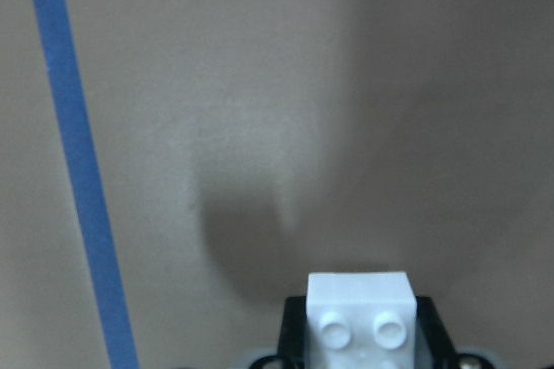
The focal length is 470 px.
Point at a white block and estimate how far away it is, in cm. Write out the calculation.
Position in the image: (361, 314)
Edge pixels: (309, 332), (414, 332)
Apparent size = 414 - 309 = 105 px
Physical size: about 3.1 cm
Distance = focal length * physical size / apparent size = 470 * 3.1 / 105 = 13.9 cm
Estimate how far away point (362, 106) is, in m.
0.150
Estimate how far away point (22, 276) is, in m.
0.161
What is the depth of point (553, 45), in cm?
14.6
